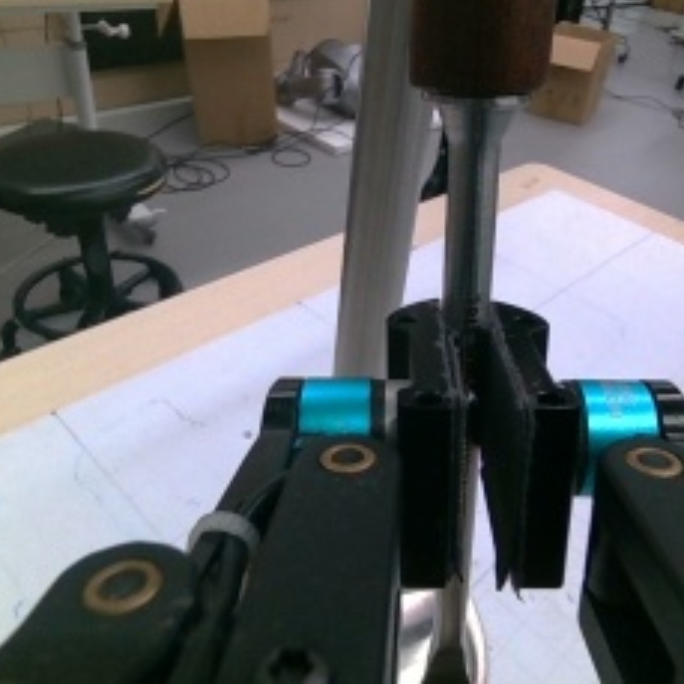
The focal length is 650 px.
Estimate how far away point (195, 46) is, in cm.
218.7
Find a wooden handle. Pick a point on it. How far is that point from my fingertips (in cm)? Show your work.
Where the fingertips would meet: at (452, 368), depth ≈ 11.4 cm
Wooden handle: at (482, 19), depth ≈ 8.6 cm
Ahead = object depth - fingertip depth = 8.6 - 11.4 = -2.8 cm
Right of the fingertips ≈ 0.2 cm
Down from the fingertips ≈ -4.8 cm
Straight-line distance = √(ahead² + right² + down²) = √((-2.8)² + 0.2² + (-4.8)²) = 5.6 cm
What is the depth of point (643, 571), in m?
0.061
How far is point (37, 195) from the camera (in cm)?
106.6
